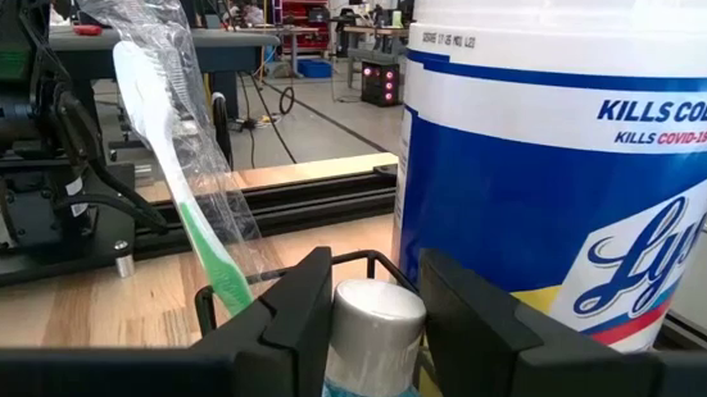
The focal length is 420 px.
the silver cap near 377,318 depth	0.092 metres
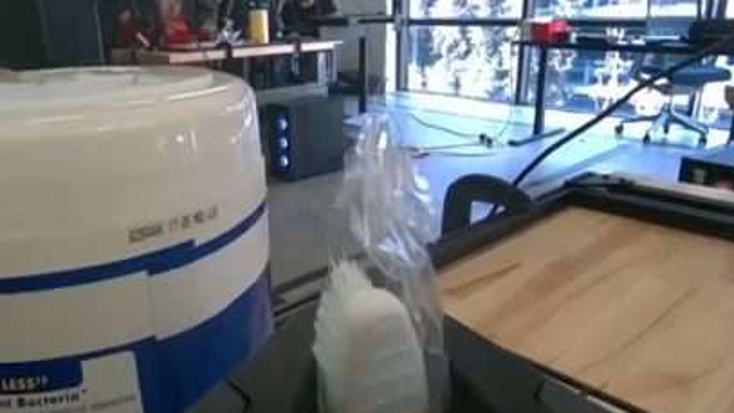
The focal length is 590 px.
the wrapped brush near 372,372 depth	0.081 metres
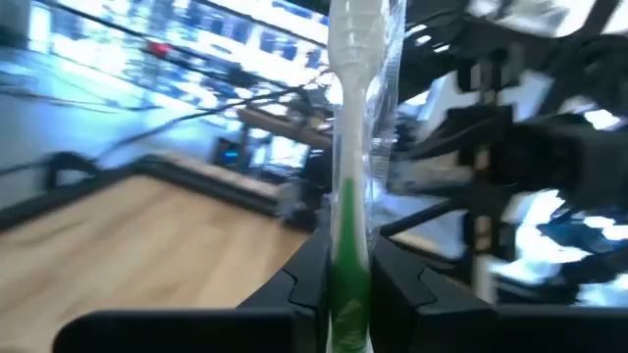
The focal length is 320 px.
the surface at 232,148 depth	2.440 metres
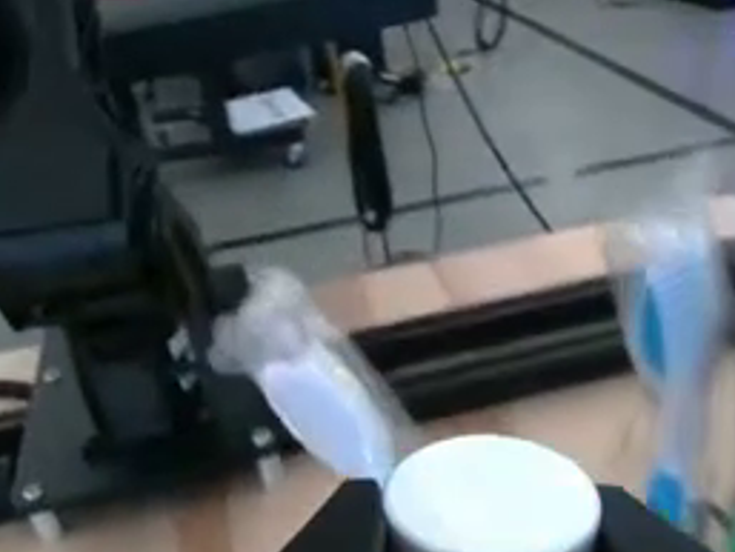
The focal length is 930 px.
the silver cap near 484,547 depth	0.085 metres
